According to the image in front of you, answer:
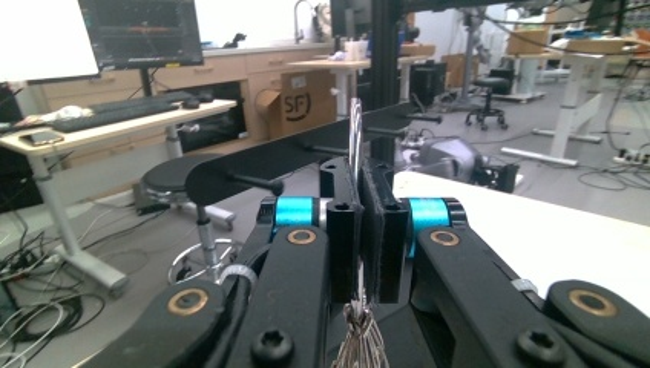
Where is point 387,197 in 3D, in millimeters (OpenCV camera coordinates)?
(16, 4, 88)

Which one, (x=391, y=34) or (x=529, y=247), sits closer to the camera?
(x=529, y=247)

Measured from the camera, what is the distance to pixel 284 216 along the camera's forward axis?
0.293 ft

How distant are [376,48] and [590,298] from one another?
1.293 metres

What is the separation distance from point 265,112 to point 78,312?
1.757 metres

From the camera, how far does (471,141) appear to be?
2.726 m

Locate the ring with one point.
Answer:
(354, 134)

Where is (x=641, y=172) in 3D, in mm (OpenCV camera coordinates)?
(1991, -70, 2078)

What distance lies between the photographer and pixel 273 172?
212 millimetres

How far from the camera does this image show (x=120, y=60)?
1.424 m

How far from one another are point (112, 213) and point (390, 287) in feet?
7.324

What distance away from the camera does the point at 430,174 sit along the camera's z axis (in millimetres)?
1881

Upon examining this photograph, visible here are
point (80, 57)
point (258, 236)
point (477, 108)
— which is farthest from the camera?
point (477, 108)

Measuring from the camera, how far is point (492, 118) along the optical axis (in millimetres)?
3317

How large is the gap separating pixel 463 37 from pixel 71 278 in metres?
4.105

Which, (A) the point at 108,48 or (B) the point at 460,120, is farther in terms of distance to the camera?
(B) the point at 460,120

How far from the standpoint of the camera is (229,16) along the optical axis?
8.672 ft

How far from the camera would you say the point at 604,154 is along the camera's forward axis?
7.741 ft
